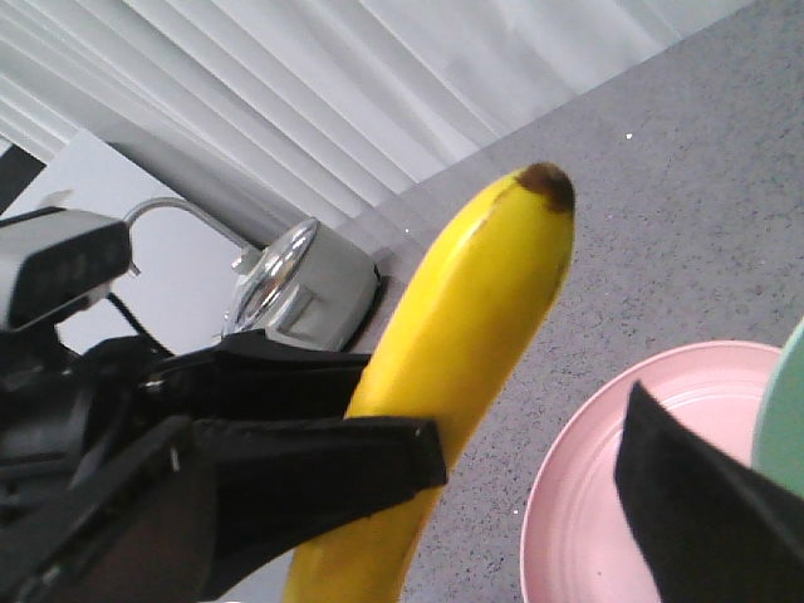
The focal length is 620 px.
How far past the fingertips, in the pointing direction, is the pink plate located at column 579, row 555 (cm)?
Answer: approx. 18.8 cm
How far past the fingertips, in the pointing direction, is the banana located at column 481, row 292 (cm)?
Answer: approx. 4.8 cm
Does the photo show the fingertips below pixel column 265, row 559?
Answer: no
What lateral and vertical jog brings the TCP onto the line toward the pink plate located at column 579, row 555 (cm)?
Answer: right: 10.1 cm, down: 20.3 cm
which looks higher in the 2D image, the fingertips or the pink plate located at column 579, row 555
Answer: the fingertips
